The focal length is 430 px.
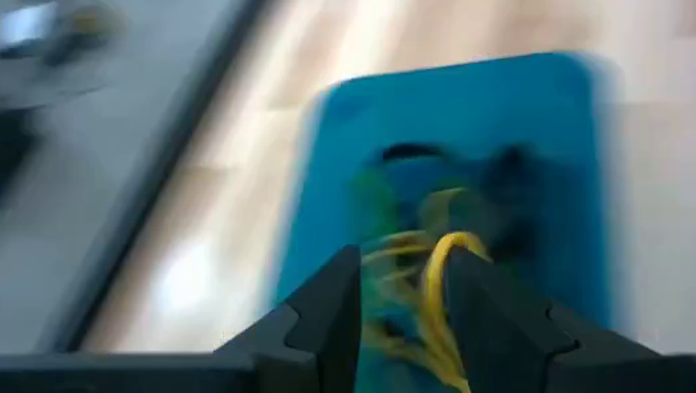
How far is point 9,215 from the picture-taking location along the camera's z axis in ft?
6.757

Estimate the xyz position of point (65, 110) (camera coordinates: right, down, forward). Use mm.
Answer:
(-1488, -452, 2303)

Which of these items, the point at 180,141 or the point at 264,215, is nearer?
the point at 264,215

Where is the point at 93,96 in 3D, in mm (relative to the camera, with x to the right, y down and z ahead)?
(-1322, -522, 2266)

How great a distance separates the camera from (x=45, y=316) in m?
1.660

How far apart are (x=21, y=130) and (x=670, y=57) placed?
8.700ft

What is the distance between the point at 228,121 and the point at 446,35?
6.94 inches

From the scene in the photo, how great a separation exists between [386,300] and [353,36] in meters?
0.220

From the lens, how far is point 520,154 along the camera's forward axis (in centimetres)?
20.9

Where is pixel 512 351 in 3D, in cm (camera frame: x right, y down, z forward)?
(2.7, 2.5, 6.8)

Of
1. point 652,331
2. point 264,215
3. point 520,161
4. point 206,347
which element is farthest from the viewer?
point 264,215

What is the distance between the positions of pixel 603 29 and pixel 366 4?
174 mm

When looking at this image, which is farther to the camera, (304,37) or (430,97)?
(304,37)

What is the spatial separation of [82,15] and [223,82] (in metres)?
3.013

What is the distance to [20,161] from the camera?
2167mm

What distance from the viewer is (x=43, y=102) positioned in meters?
2.454

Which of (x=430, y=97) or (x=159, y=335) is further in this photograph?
(x=159, y=335)

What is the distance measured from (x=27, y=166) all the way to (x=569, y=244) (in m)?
2.636

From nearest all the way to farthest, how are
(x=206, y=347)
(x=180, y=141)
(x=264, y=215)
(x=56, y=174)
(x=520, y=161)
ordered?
(x=520, y=161) < (x=206, y=347) < (x=264, y=215) < (x=180, y=141) < (x=56, y=174)

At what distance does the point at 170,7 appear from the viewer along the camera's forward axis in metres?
2.369

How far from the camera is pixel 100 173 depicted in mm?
1929

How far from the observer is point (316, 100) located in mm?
312

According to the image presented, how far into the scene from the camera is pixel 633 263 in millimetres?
184
